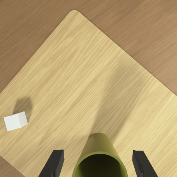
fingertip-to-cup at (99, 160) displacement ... right: 0.3 cm, down: 11.1 cm, forward: 12.0 cm
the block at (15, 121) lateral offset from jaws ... left: 15.4 cm
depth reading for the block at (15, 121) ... 27.1 cm
